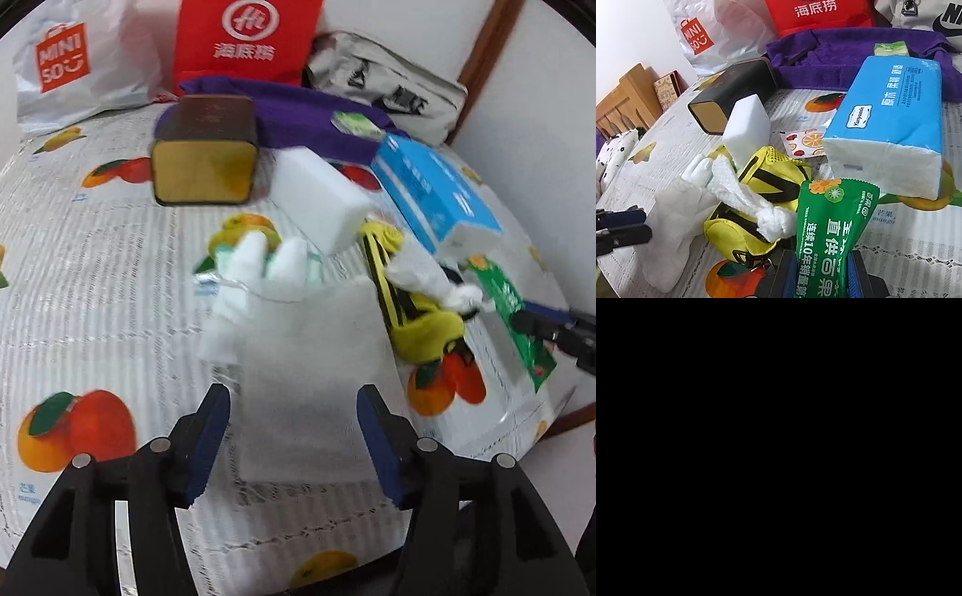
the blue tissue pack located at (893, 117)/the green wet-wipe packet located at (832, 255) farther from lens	The blue tissue pack.
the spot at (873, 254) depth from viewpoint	14 cm.
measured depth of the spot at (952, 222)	13 cm.
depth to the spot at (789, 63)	43 cm.
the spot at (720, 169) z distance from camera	19 cm.
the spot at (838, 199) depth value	13 cm.
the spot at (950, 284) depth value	10 cm.
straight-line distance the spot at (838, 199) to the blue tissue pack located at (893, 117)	8 cm.
